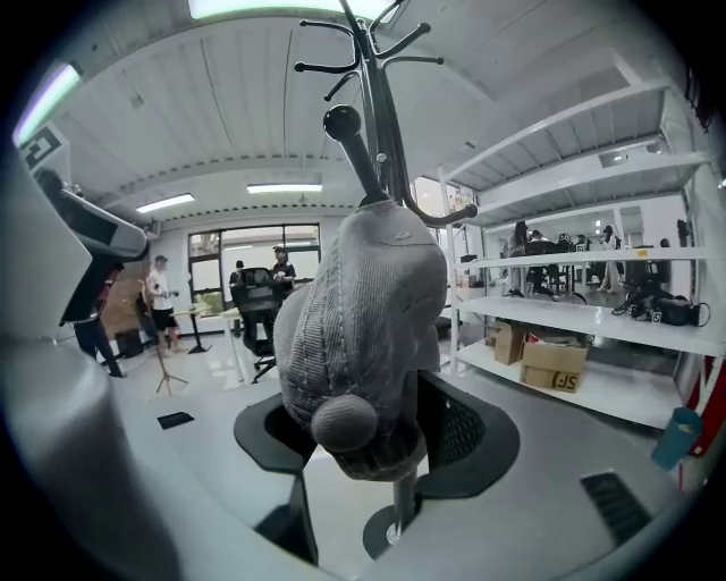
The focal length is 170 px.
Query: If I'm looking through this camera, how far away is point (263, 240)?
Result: Approx. 3609 millimetres.
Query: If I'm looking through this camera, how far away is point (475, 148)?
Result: Approx. 1916 millimetres.
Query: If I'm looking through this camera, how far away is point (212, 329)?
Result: Approx. 3235 millimetres.
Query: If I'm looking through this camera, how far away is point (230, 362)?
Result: Approx. 1908 millimetres.
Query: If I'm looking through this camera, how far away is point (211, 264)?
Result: Approx. 3266 millimetres.
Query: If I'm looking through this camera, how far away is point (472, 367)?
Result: Approx. 1457 millimetres.
